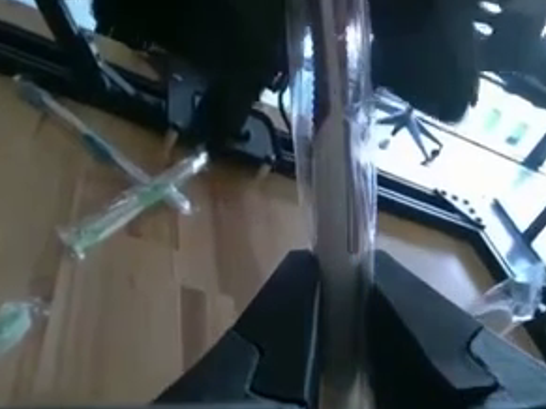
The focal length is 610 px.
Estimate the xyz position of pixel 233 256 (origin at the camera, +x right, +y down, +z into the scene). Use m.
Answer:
(-0.033, 0.043, 0.516)

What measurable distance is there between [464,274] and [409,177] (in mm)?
164

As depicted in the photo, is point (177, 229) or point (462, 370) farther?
point (177, 229)

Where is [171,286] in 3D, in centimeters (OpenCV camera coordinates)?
(-7.4, 5.9, 45.1)

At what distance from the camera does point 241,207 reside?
1.915 ft

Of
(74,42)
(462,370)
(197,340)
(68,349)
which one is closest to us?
(462,370)

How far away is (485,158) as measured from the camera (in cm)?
375.8

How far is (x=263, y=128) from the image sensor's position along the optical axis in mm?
677

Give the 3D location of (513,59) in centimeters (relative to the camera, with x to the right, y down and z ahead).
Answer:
(8.1, -4.9, 20.1)

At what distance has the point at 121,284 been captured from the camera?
1.401ft

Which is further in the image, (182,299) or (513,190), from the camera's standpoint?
(513,190)

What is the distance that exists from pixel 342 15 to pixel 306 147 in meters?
0.02

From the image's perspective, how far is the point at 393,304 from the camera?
0.269 feet

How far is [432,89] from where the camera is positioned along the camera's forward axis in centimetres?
15.2

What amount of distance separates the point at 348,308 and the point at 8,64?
0.55m

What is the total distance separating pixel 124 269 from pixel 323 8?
37.6 cm

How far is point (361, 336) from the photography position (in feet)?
0.30

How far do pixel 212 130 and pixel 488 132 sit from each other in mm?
3488

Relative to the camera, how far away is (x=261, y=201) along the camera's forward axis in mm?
608

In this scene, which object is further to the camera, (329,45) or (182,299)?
(182,299)

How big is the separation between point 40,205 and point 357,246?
1.309ft

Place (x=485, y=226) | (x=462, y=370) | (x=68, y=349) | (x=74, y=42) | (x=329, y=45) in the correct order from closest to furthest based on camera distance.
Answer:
(x=462, y=370) < (x=329, y=45) < (x=68, y=349) < (x=74, y=42) < (x=485, y=226)

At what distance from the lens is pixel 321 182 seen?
9.3 centimetres
